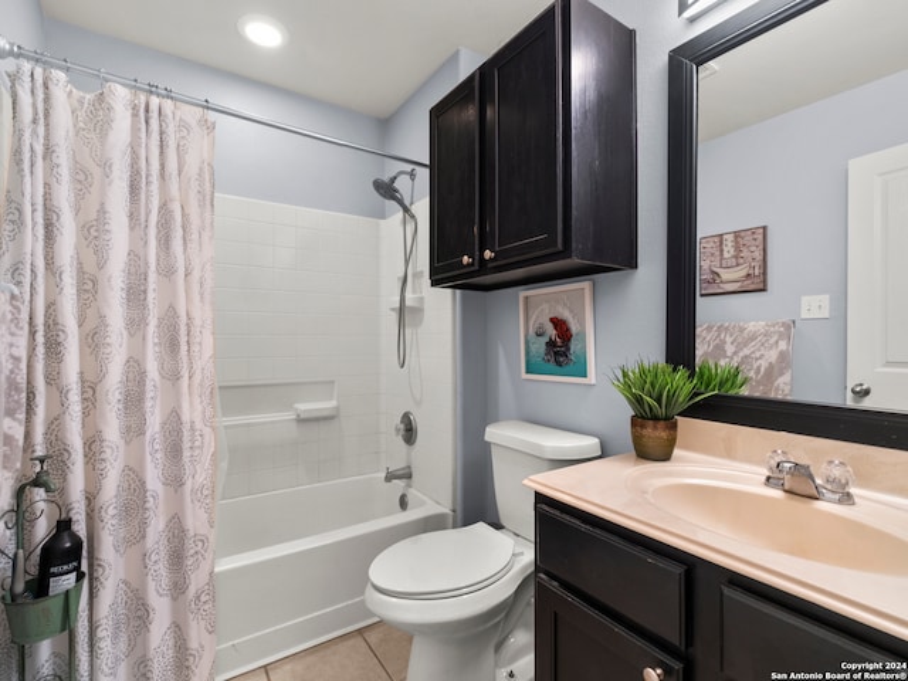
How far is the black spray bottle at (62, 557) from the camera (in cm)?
105.2
